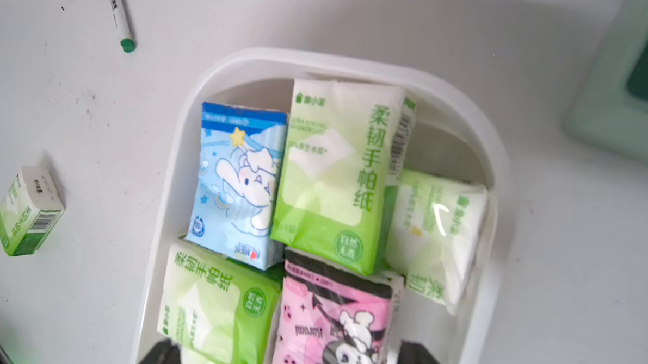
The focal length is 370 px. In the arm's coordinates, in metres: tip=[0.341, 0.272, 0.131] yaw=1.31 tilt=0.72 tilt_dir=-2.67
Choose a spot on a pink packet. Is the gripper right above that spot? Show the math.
Pink packet: at (333, 339)
Going straight down, the gripper lands at: (357, 296)
Error right in the image ≈ -0.011 m
Error up in the image ≈ -0.018 m
Image right, in the arm's axes = (cos(yaw), sin(yaw)) = (cos(1.31), sin(1.31)) = (0.258, 0.966)
Image up, in the arm's axes = (-sin(yaw), cos(yaw)) = (-0.966, 0.258)
Move = error right × image right + error up × image up = -0.011 × (0.258, 0.966) + (-0.018) × (-0.966, 0.258) = (0.015, -0.015) m
Target = tip + move = (0.341, 0.272) + (0.015, -0.015) = (0.356, 0.257) m
Length of the move = √(0.015² + (-0.015)²) = 0.021 m
Lined up (within 0.02 m)? 0.021 ≥ 0.02, so no
